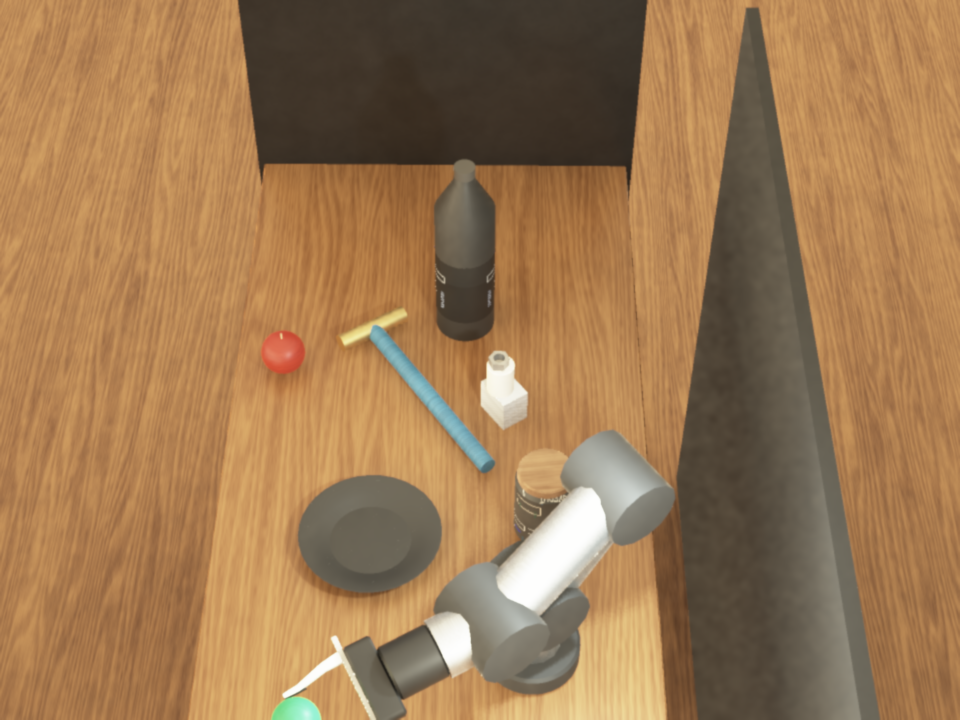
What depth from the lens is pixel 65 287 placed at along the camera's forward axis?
379.4 cm

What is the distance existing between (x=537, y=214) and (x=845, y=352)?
1222mm

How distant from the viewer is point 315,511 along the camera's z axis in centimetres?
228.1

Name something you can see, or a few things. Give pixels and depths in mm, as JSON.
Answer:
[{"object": "bottle", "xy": [465, 256], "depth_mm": 2380}, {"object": "hammer", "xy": [415, 380], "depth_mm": 2430}]

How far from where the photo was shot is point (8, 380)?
360.8 cm

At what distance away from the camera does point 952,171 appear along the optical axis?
13.330 ft

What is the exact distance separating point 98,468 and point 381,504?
4.326ft

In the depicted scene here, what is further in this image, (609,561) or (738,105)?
(738,105)

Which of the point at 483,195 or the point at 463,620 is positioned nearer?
the point at 463,620

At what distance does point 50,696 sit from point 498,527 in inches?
47.96

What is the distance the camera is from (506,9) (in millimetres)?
2541

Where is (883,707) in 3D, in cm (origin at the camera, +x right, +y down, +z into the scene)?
(74.5, 64.2, 308.3)

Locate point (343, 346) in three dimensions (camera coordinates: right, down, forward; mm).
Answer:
(-203, -20, 2488)

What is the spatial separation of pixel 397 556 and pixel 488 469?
0.628 feet

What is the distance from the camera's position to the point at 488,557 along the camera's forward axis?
2.252 m

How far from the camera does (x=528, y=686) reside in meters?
2.093

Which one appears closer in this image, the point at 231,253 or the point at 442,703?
the point at 442,703

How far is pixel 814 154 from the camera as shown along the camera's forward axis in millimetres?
4103
